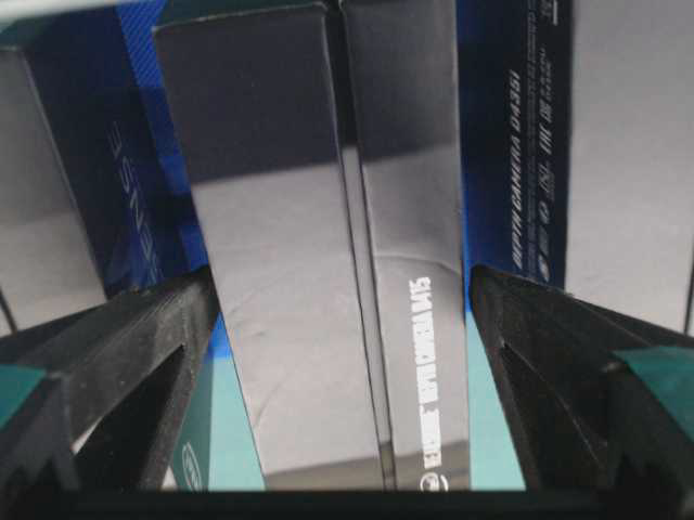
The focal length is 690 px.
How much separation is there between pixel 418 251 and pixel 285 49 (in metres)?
0.052

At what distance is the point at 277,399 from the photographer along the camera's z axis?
0.167 meters

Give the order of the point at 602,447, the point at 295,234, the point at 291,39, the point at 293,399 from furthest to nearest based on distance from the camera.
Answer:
the point at 293,399
the point at 295,234
the point at 291,39
the point at 602,447

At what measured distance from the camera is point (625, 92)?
0.453 feet

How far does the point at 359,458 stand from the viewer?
0.180 metres

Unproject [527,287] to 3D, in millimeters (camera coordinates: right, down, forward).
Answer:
(38, 6, 137)

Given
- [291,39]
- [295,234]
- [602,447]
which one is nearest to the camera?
[602,447]

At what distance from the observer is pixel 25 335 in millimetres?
112

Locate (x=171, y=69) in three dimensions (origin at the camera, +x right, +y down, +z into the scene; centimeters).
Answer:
(-3.0, -3.4, 12.5)

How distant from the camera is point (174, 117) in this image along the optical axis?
130 mm

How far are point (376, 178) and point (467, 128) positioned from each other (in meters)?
0.093

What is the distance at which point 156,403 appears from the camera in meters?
0.136

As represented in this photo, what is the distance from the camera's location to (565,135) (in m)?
0.144

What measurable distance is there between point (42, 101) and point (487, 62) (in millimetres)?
116

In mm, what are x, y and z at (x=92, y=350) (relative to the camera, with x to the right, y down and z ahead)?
(-37, 15, 105)

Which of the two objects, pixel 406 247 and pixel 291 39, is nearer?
pixel 291 39

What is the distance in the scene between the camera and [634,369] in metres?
0.093

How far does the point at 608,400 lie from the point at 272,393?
92mm

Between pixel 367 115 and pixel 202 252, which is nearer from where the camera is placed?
pixel 367 115

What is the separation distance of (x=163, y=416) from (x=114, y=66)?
0.105 metres

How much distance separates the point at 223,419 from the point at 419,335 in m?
0.146

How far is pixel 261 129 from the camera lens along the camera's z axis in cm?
13.2

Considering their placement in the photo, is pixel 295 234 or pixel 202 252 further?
pixel 202 252
